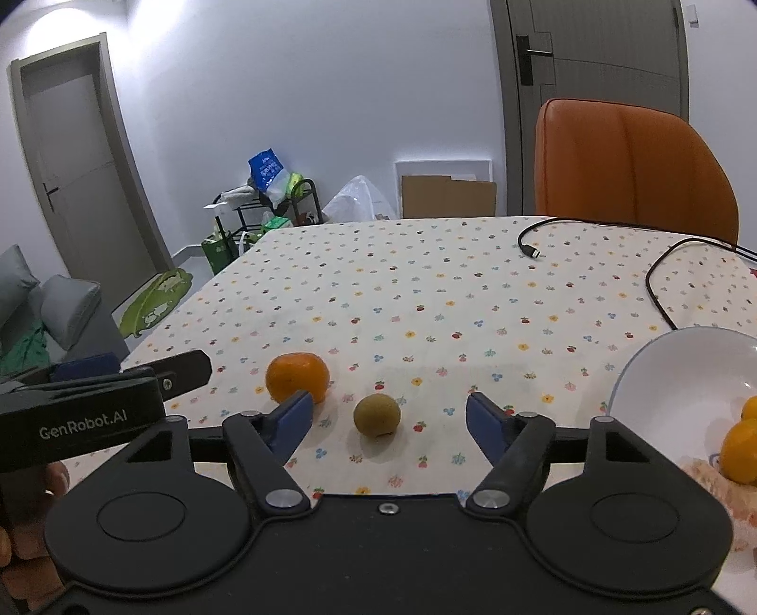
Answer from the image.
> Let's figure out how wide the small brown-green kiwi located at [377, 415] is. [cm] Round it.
3 cm.
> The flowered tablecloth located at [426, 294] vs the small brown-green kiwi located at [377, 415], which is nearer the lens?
The small brown-green kiwi.
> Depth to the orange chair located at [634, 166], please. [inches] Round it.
19 in.
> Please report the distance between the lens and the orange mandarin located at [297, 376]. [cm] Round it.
22 cm.
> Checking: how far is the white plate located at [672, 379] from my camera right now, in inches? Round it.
7 in.
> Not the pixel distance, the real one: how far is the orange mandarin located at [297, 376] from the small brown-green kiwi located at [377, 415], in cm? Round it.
6 cm.
